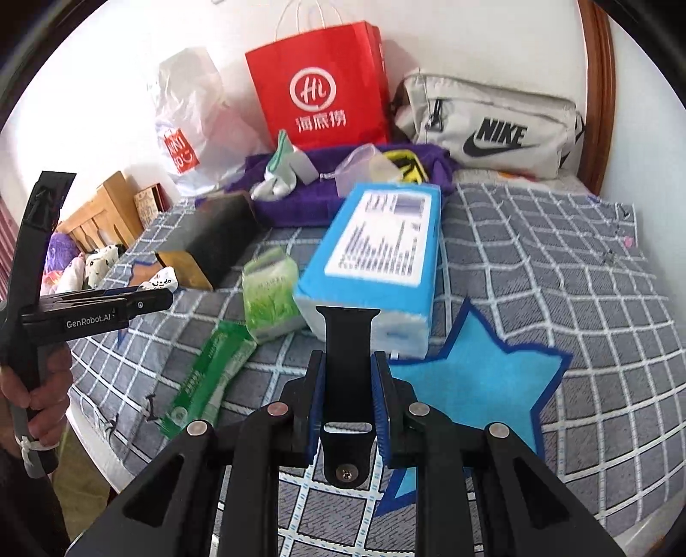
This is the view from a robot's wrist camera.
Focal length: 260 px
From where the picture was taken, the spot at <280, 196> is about 35.9 centimetres away.
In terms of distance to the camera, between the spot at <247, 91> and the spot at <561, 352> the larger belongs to the spot at <247, 91>.
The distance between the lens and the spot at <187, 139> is 36.9 centimetres.
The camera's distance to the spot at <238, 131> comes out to 41.7 centimetres.
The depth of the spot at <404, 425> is 7.1 centimetres.
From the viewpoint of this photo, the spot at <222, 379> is 18.9 centimetres away.
